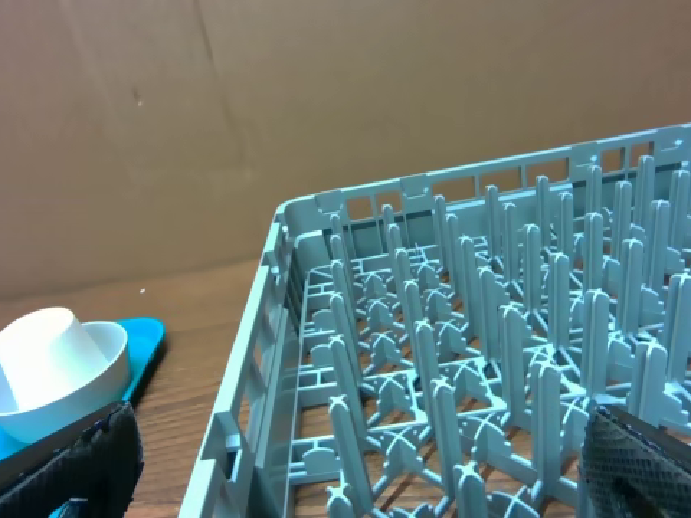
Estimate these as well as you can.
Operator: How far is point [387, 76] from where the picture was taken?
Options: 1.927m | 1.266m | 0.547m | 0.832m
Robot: 0.547m
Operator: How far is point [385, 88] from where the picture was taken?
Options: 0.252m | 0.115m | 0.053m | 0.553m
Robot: 0.553m
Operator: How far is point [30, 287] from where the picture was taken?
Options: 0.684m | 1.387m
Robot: 0.684m
